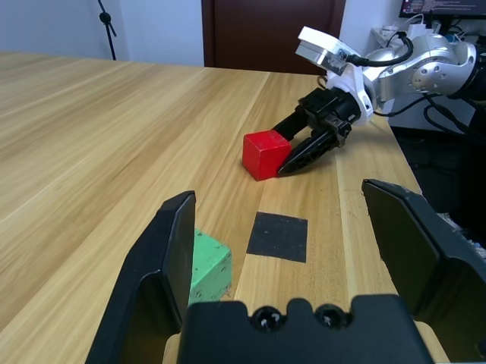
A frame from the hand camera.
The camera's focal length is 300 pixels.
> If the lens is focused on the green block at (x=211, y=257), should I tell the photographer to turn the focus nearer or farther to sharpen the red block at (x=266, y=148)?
farther
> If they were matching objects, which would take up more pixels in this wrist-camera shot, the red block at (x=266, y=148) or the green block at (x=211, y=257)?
the green block
